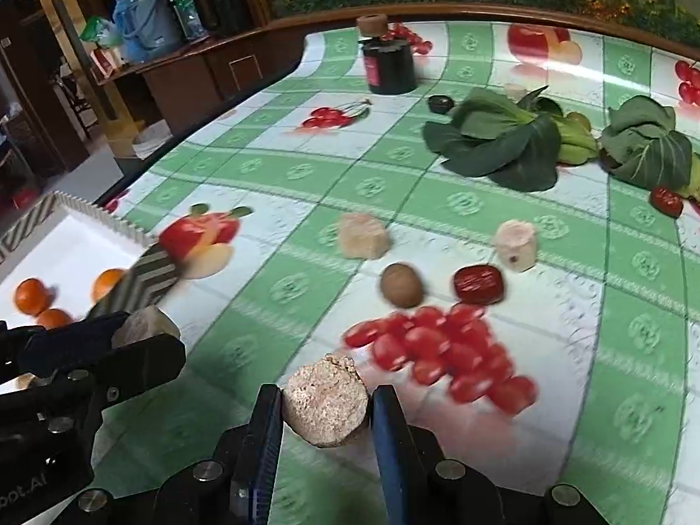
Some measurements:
Look at the pale crumbly chunk. Is the red date closer to the camera than that, or farther? Answer: farther
Tell me: is the brown round fruit at pixel (401, 284) closer to or farther from the camera than the pale crumbly chunk? Answer: farther
Would a 9 mm gap between the fingers be too small for the brown round fruit at pixel (401, 284)? Yes or no? Answer: Yes
To bring the brown round fruit at pixel (401, 284) over to the pale crumbly chunk, does the robot need to move it down or up in the image? Answer: down
Would a person carrying the pale crumbly chunk over to the red date have to move it toward the right or the left side of the photo? Answer: right
Which way does the pale crumbly chunk have to go in the picture to reach the red date? Up or down? Answer: up
